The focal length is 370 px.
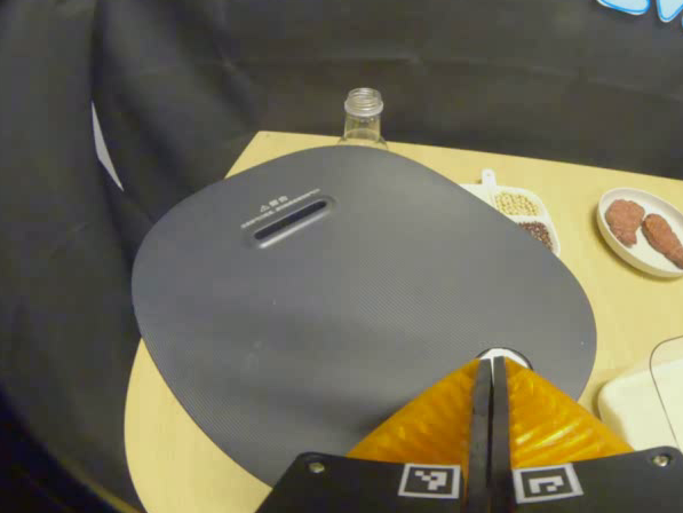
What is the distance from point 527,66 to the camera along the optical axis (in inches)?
20.04

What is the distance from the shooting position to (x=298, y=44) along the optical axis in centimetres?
54.8

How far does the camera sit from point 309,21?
0.509 metres

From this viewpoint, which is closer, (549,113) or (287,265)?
(287,265)

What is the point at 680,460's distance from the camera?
0.149 ft

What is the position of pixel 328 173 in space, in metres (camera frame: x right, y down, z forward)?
(-0.010, -0.058, 0.230)

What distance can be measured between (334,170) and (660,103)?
77.2 cm

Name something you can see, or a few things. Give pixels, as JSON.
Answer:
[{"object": "small pale button", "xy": [506, 353]}]

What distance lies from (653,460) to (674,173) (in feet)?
3.307

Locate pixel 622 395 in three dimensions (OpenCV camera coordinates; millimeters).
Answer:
(276, 190, 283)

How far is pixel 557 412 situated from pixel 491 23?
0.642m

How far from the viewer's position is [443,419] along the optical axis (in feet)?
0.354

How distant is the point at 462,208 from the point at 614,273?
1.300 feet

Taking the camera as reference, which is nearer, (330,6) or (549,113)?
(330,6)

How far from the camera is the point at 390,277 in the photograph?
183 mm

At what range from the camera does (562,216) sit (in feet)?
1.714

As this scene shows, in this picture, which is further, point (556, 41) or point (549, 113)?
point (549, 113)

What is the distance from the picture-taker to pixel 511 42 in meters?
0.479
